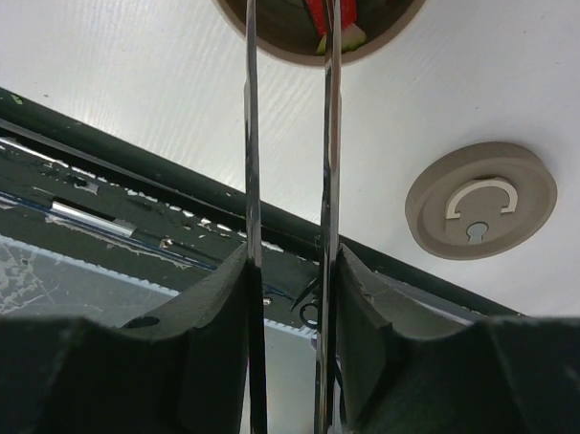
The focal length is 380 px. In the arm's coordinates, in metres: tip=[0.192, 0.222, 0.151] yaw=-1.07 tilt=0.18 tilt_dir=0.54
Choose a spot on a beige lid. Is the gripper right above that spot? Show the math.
Beige lid: at (487, 195)
Where the gripper would land: (295, 96)
Offset right in the picture ≈ 0.153 m
Offset up in the picture ≈ -0.073 m
Picture right, in the arm's axes = (cos(yaw), sin(yaw)) = (cos(-1.07), sin(-1.07)) = (0.480, -0.877)
Picture up, in the arm's axes = (-sin(yaw), cos(yaw)) = (0.877, 0.480)
Move = offset right × picture right + offset up × picture up = 0.153 × (0.480, -0.877) + (-0.073) × (0.877, 0.480) = (0.009, -0.169) m
Target = tip + move = (0.192, 0.222) + (0.009, -0.169) = (0.201, 0.053) m
Distance to move = √(0.009² + (-0.169)²) = 0.169 m
Lined up (within 0.02 m)? 0.169 ≥ 0.02, so no
